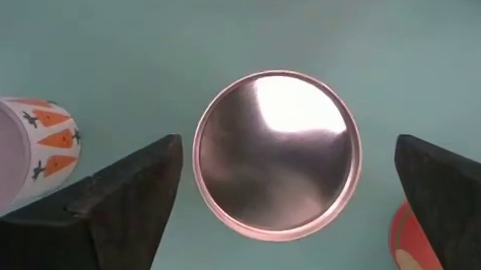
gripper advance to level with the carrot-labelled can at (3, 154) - 1.8in.
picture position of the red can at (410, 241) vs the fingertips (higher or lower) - Lower.
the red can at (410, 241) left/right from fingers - Right by 3.3in.
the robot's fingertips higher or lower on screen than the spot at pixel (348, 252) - Higher.
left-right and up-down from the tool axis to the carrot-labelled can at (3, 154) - Left by 5.5in, then down by 1.2in.
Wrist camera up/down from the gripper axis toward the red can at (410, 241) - Down.
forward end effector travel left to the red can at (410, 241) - 2.6in.
